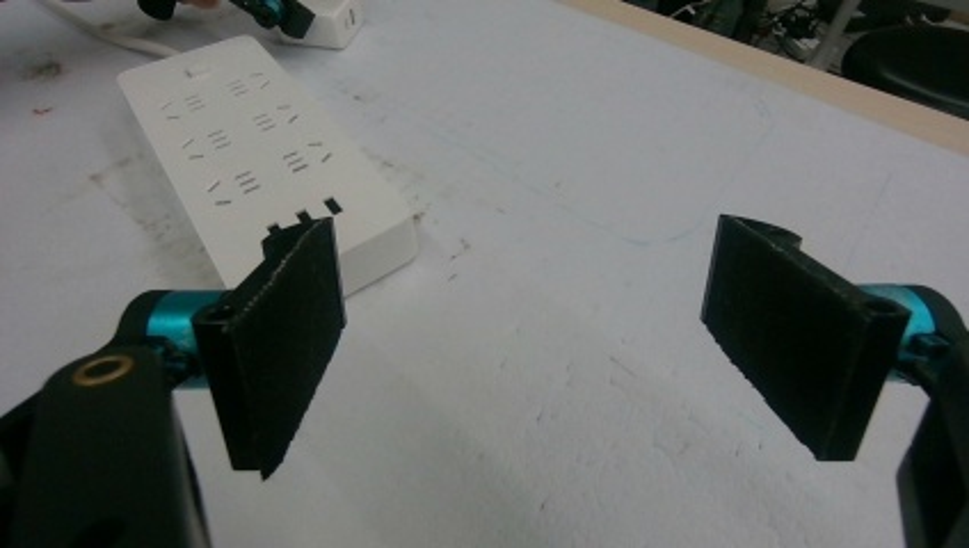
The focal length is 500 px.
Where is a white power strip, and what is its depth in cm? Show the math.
Location: (263, 165)
Edges: (188, 209), (339, 129)
Span in pixels = √((339 - 188)² + (209 - 129)²) = 171 px
Real span ≈ 8.4 cm
Depth = focal length × real span / span in pixels = 500 × 8.4 / 171 = 24.6 cm
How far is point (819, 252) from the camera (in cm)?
25.3
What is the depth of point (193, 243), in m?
0.256
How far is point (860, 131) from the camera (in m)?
0.315
